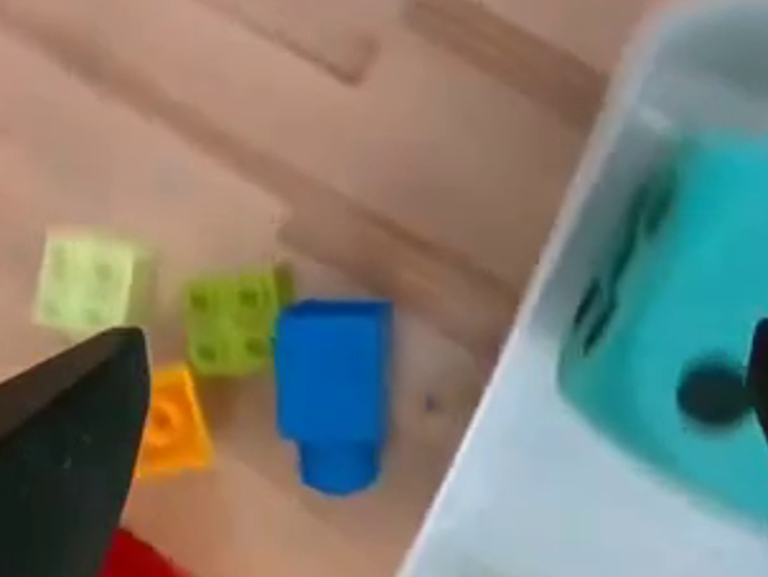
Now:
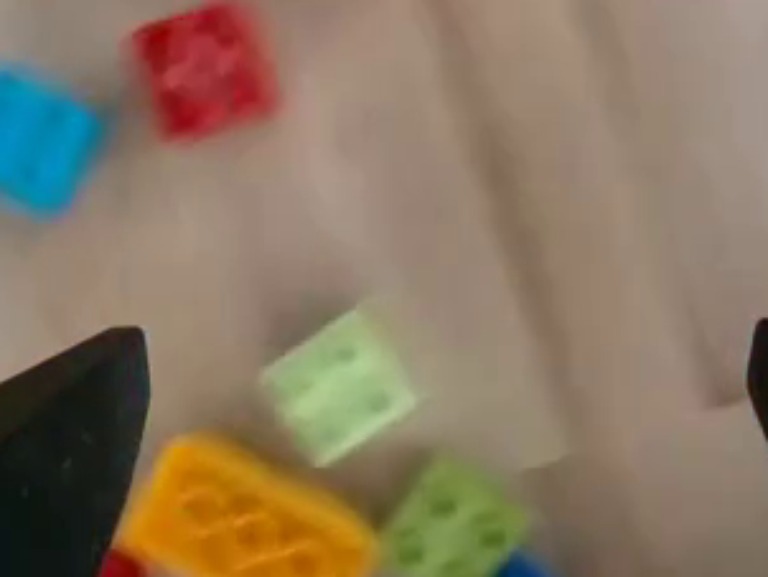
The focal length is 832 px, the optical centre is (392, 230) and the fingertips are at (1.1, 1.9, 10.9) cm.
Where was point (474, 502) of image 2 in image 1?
[226, 285]
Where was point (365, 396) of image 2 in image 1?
[97, 274]
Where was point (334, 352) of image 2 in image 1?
[60, 262]
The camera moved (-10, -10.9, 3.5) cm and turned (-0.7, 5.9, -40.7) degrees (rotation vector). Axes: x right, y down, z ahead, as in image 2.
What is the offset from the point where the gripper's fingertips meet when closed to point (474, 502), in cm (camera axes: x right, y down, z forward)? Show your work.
Same point in image 1: (226, 285)
Lens distortion: small
Without the rotation = (226, 285) rotated by (0.7, -5.9, 40.7) degrees = (150, 122)
Disparity in y = 122 - 502 = -380 px
Pixels from centre = 122 - 230 = -108 px
Depth = (focal length × move down - pixels from centre × move ahead) / disparity = (832 × (-10.9) - (-108) × 3.5) / (-380) = (-9068.8 - (-378)) / (-380) = -8690.8 / (-380) = 22.9 cm
Right of the camera = (x - centre x) × depth / focal length = (474 - 392) × 22.9 / 832 = 2.3 cm
Down from the camera = (y - centre y) × depth / focal length = (502 - 230) × 22.9 / 832 = 7.5 cm
From the fingertips = (right, down, depth) - fingertips = (2.3, 7.5, 22.9) - (1.1, 1.9, 10.9) = (1.2, 5.6, 12.0) cm
Would the fingertips close on that exact spot? no
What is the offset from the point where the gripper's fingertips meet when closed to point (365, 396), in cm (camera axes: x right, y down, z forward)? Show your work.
Same point in image 1: (97, 274)
Lens distortion: small
Without the rotation = (97, 274) rotated by (0.7, -5.9, 40.7) degrees = (52, 25)
Disparity in y = 25 - 396 = -371 px
Pixels from centre = 25 - 230 = -205 px
Depth = (focal length × move down - pixels from centre × move ahead) / disparity = (832 × (-10.9) - (-205) × 3.5) / (-371) = (-9068.8 - (-717.5)) / (-371) = -8351.3 / (-371) = 22.5 cm
Right of the camera = (x - centre x) × depth / focal length = (365 - 392) × 22.5 / 832 = -0.7 cm
Down from the camera = (y - centre y) × depth / focal length = (396 - 230) × 22.5 / 832 = 4.5 cm
From the fingertips = (right, down, depth) - fingertips = (-0.7, 4.5, 22.5) - (1.1, 1.9, 10.9) = (-1.8, 2.6, 11.6) cm
Would the fingertips close on that exact spot? no
